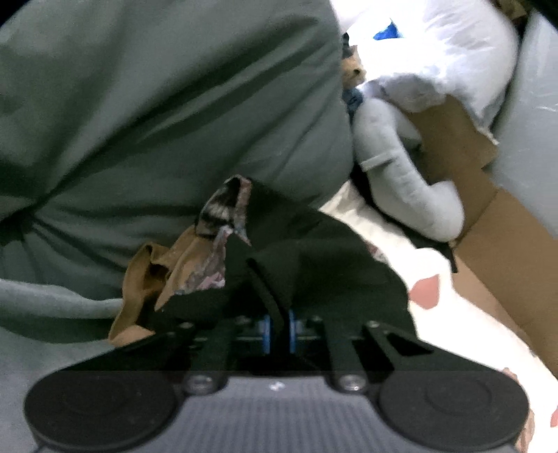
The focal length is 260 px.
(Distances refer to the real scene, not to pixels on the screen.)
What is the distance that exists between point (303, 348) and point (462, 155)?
572mm

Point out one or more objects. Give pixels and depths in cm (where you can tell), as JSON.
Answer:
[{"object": "brown garment", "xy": [146, 279]}, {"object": "grey-green pillow", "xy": [157, 122], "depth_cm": 20.1}, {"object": "black garment", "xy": [314, 265]}]

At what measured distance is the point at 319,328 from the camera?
0.314 feet

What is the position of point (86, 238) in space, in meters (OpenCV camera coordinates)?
(-0.186, -0.006, 0.201)

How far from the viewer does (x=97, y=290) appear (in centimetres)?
18.2

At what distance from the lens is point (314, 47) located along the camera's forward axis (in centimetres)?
24.1

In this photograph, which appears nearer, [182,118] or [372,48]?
[182,118]

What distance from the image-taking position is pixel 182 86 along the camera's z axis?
18.9 centimetres

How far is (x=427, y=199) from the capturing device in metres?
0.362

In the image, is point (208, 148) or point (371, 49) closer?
point (208, 148)

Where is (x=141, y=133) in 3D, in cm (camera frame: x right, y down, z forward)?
(-12.6, -10.3, 19.8)

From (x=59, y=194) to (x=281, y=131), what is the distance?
0.256 meters

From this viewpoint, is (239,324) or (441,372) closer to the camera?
(441,372)

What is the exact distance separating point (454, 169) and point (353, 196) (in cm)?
28.9

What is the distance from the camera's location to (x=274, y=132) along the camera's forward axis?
0.286 meters

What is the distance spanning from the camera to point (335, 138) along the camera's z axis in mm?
336

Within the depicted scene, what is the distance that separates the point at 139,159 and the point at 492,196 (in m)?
0.641

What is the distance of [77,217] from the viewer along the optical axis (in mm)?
196
